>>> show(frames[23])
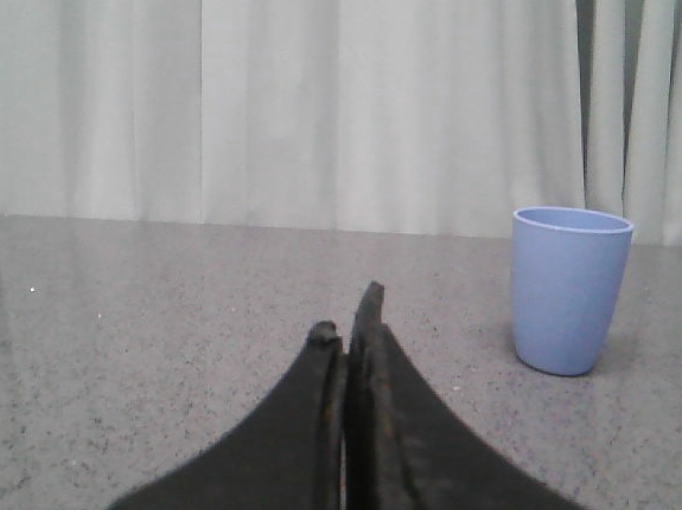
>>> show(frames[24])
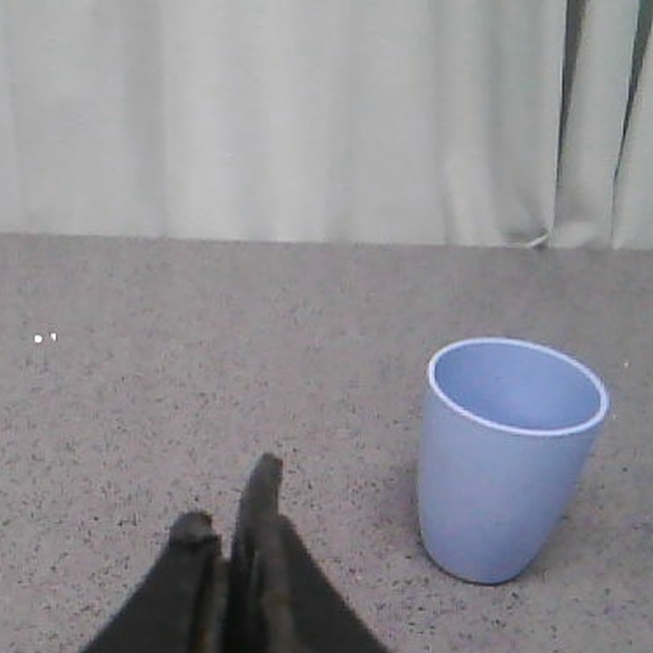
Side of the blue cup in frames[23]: right.
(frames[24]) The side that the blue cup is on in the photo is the right.
